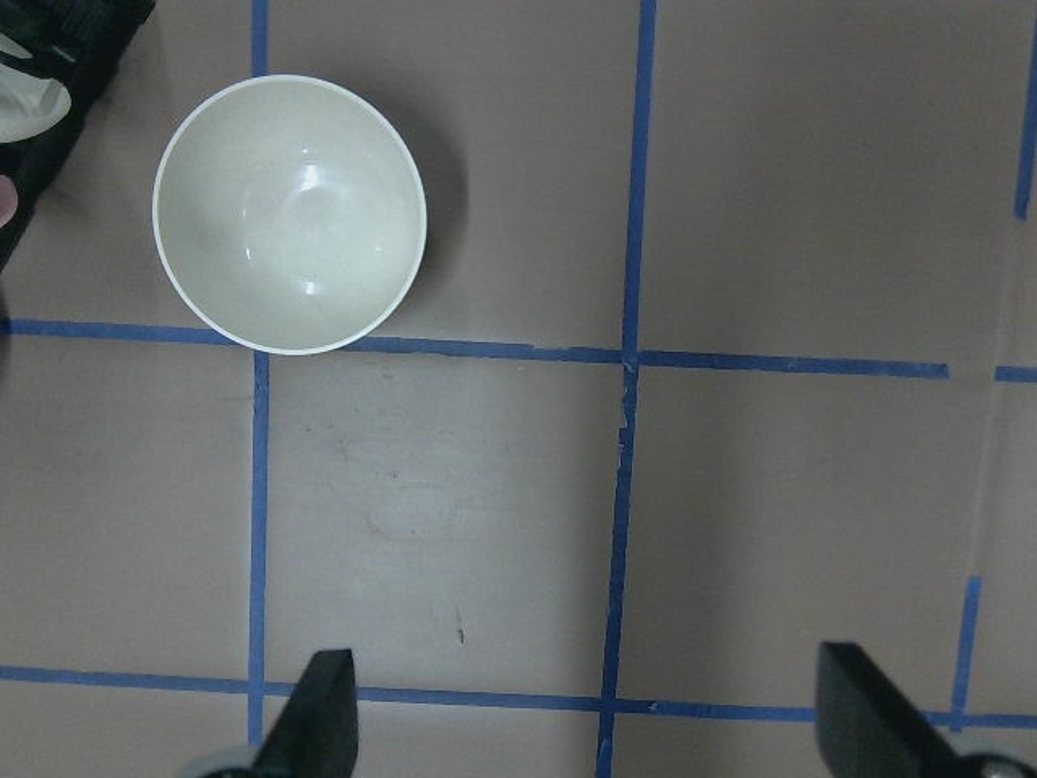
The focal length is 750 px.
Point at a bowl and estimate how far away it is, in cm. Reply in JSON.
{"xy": [289, 218], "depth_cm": 45.7}
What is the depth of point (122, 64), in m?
0.44
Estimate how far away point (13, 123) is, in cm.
38.8
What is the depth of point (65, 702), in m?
0.48
